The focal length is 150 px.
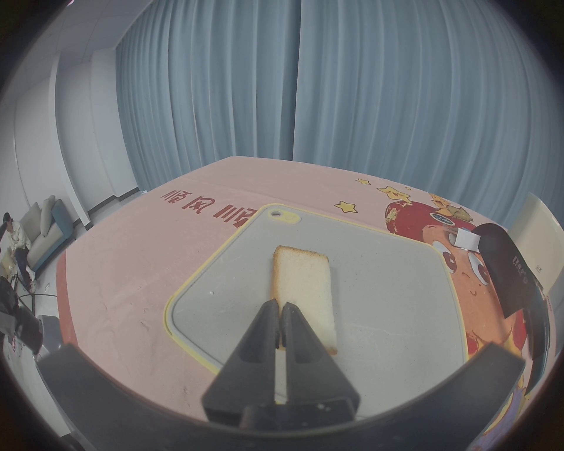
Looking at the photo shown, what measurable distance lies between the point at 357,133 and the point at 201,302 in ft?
3.137

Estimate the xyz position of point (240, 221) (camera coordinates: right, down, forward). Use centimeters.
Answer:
(-5.5, -0.5, 19.8)

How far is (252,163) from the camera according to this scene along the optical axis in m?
0.433

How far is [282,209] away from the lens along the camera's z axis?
21.6cm

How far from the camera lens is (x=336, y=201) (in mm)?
245

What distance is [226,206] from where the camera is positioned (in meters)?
0.227

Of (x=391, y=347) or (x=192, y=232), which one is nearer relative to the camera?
(x=391, y=347)

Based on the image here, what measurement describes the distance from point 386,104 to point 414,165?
0.356 metres

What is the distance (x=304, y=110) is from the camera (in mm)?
711

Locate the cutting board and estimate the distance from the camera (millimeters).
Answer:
(388, 282), 119 millimeters

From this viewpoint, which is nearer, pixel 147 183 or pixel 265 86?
pixel 265 86

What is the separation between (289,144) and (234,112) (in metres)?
0.470

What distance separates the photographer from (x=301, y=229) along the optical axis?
181 millimetres

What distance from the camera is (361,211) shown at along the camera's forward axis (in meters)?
0.223

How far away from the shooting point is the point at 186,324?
0.297ft

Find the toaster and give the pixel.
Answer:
(531, 231)

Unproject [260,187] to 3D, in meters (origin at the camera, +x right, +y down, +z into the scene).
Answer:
(-0.039, -0.072, 0.284)

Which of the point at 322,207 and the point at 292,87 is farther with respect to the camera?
the point at 292,87

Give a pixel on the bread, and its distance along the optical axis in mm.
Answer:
(302, 288), 96 mm

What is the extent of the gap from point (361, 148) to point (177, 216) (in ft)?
2.946
